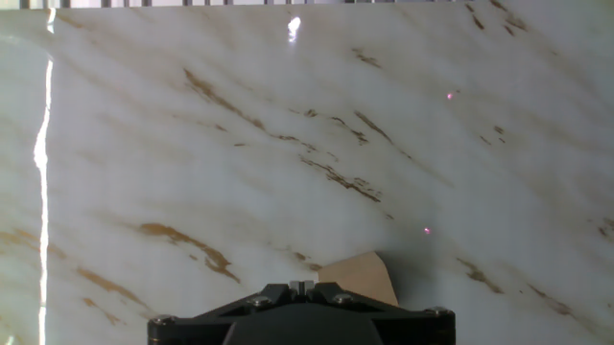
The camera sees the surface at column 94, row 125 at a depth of 405 mm.
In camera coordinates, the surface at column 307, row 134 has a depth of 407 mm.
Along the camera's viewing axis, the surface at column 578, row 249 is 408 mm out.
